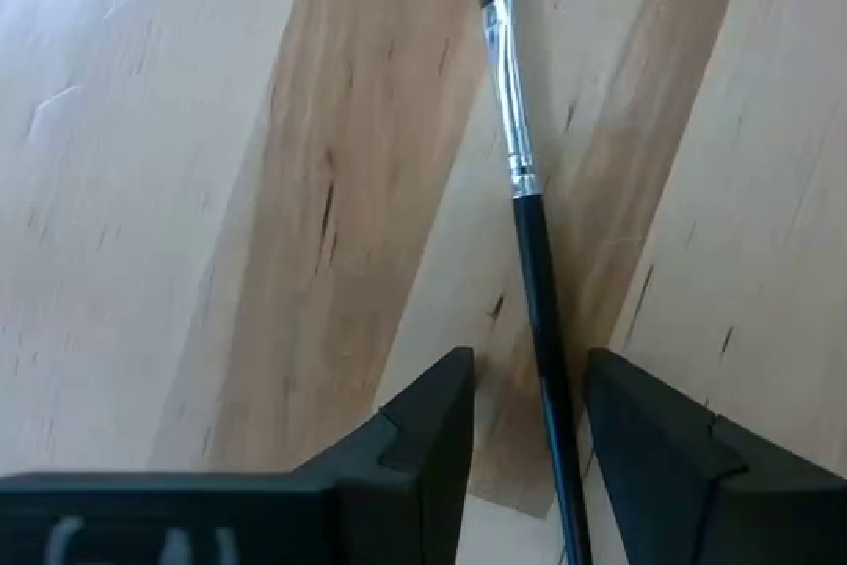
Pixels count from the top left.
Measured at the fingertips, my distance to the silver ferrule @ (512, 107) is 5.5cm.
